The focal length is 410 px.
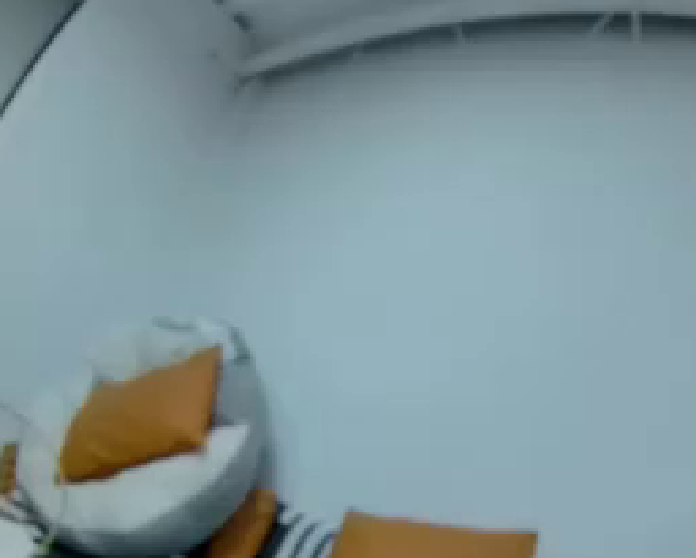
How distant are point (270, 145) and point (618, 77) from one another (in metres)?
1.562

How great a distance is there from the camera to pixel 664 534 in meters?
0.620

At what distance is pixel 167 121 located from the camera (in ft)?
7.428

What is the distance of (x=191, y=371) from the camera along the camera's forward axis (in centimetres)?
114.3

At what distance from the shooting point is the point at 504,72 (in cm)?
160.9

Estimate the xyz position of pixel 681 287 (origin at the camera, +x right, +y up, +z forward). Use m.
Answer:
(0.833, 0.038, 0.882)

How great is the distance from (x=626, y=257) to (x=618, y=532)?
716 mm

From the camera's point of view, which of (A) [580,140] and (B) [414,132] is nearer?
(A) [580,140]

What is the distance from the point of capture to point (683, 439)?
2.318 ft

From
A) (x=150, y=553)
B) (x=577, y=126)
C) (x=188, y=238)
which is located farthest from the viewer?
(x=188, y=238)

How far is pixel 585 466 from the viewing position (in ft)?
2.593

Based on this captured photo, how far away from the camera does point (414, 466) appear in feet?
3.310

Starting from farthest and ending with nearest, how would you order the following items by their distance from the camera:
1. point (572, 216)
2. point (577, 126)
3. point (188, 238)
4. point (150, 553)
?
1. point (188, 238)
2. point (577, 126)
3. point (572, 216)
4. point (150, 553)

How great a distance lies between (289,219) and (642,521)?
5.377 ft

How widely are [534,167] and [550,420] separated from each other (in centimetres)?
82.5

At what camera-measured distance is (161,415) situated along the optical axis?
0.994m

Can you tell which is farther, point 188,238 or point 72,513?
point 188,238

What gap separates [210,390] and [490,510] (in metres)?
0.823

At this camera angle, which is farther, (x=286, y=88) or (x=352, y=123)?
(x=286, y=88)

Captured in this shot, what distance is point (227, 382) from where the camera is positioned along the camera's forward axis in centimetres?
113.5

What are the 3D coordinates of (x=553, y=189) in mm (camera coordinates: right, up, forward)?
(615, 305, 1226)

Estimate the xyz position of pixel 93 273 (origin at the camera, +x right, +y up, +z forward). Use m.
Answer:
(-1.252, 0.091, 1.958)

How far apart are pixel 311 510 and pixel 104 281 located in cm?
159.3
